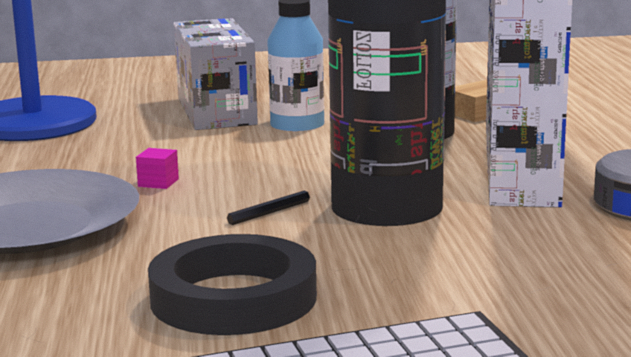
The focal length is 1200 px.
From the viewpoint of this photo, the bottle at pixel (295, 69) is 1.133 metres away.
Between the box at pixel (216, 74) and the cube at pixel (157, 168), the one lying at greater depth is the box.
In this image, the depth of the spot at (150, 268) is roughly 0.779 metres.
